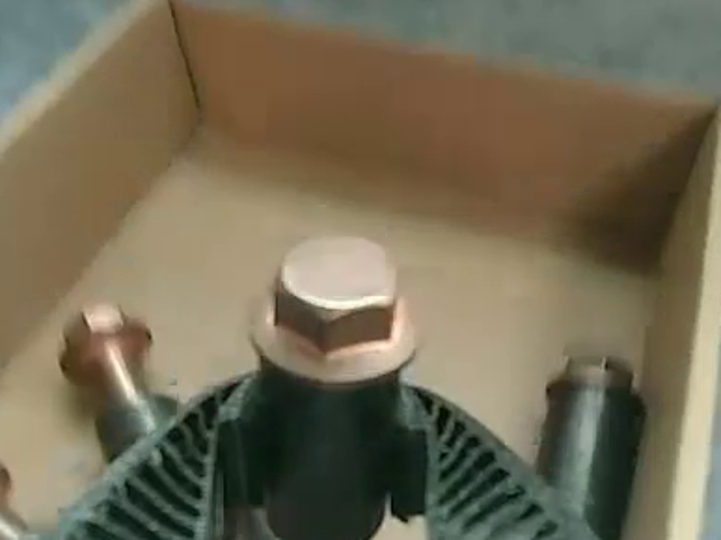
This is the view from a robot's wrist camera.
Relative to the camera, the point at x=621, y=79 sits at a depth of 10.8 in.
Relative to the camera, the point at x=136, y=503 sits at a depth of 3.8 in.
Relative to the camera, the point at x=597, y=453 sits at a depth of 6.7 in.
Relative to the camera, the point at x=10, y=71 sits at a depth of 11.3 in.
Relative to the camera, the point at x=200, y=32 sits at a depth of 9.0 in.
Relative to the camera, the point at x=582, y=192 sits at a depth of 8.8 in.
